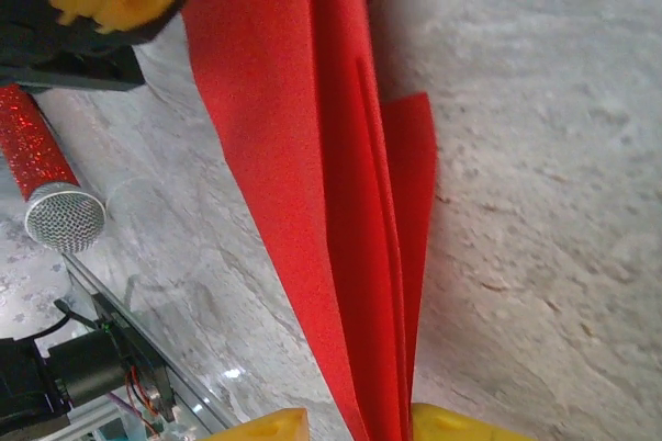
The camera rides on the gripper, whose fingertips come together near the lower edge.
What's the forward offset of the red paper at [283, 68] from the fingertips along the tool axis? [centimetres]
4
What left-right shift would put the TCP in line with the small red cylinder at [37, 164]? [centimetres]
left: 25
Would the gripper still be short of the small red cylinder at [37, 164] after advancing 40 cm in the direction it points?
no
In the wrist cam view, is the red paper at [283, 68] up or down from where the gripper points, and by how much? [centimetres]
up: 7
